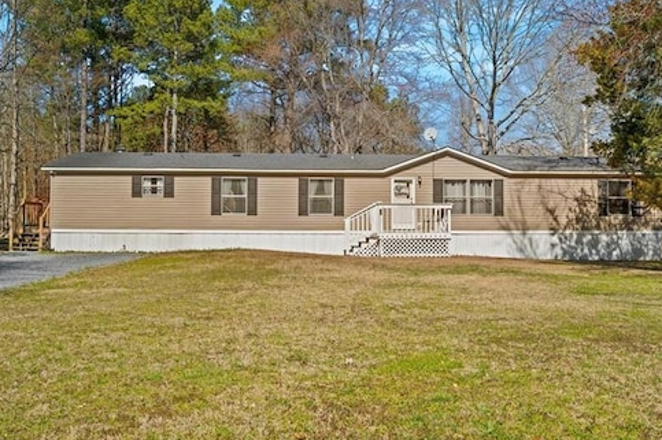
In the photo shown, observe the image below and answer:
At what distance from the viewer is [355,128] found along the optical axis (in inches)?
1032

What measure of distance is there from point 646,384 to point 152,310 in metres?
5.48

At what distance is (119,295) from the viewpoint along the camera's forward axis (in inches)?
347

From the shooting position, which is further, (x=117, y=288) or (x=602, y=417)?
(x=117, y=288)

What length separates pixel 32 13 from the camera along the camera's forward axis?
23896 millimetres

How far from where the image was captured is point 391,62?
26.5 metres

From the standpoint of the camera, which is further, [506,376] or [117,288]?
[117,288]

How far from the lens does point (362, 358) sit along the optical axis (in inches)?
200

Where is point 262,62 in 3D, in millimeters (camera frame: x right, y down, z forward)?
(-3026, -6988, 26547)

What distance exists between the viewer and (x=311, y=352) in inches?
208

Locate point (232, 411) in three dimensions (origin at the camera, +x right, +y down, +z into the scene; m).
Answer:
(-0.61, 1.20, 3.78)

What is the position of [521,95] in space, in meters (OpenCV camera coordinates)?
(8.85, -5.79, 27.45)

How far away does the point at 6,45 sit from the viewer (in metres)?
23.1

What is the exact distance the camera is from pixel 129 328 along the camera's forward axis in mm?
6317

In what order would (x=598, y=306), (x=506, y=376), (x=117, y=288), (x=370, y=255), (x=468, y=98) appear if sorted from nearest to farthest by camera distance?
(x=506, y=376), (x=598, y=306), (x=117, y=288), (x=370, y=255), (x=468, y=98)

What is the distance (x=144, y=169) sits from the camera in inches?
708

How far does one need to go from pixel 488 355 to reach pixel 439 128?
1056 inches

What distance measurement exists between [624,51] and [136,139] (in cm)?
2114

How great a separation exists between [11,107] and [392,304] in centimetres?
2480

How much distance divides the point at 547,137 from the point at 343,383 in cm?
2927

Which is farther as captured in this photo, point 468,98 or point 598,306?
point 468,98

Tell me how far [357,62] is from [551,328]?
21.5 metres

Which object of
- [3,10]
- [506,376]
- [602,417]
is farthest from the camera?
[3,10]
